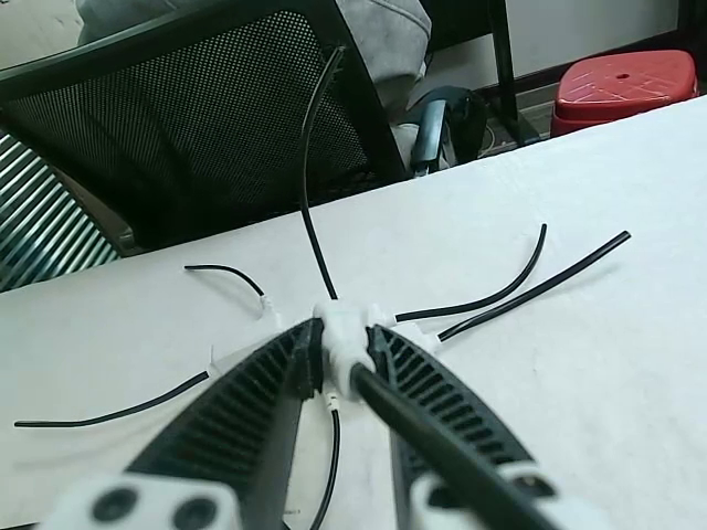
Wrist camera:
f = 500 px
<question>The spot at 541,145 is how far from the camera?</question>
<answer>It's 41.8cm away.</answer>
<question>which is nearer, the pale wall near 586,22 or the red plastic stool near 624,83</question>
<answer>It's the red plastic stool.</answer>
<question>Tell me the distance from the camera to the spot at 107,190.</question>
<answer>Approximately 66.8cm.</answer>
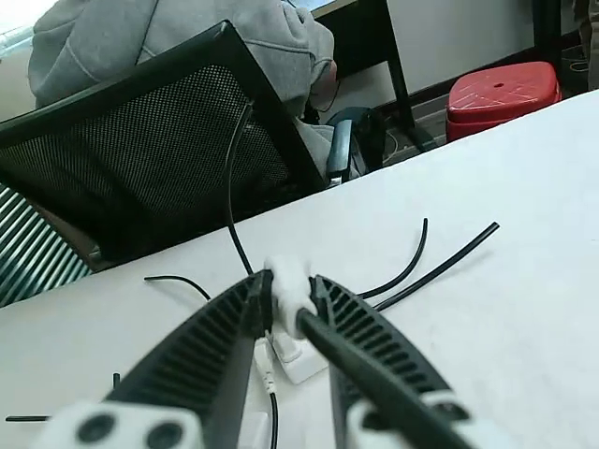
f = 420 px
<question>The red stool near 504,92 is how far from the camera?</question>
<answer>It's 98.9cm away.</answer>
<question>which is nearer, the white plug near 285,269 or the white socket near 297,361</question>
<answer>It's the white plug.</answer>
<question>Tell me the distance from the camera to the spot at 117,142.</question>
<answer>Approximately 54.6cm.</answer>
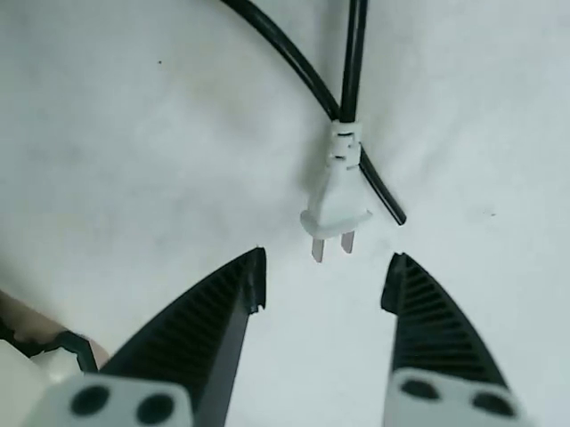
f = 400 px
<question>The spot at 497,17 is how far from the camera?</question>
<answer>It's 11.9cm away.</answer>
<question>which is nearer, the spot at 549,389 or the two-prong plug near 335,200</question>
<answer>It's the two-prong plug near 335,200.</answer>
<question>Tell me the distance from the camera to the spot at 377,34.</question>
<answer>Approximately 12.5cm.</answer>
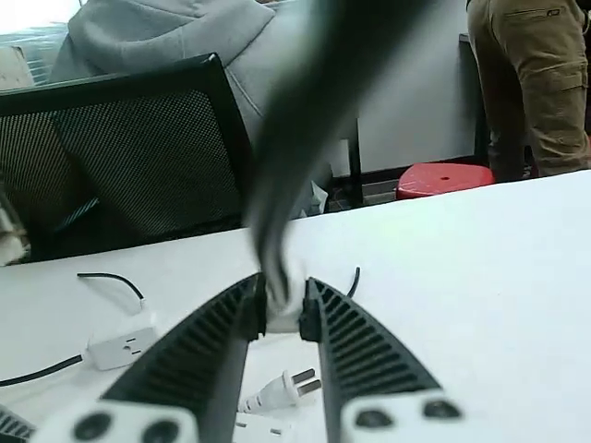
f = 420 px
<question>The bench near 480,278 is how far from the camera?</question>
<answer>It's 34.1cm away.</answer>
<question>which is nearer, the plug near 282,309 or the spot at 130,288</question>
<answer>It's the plug near 282,309.</answer>
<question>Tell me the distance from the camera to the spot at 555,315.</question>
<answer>Approximately 29.4cm.</answer>
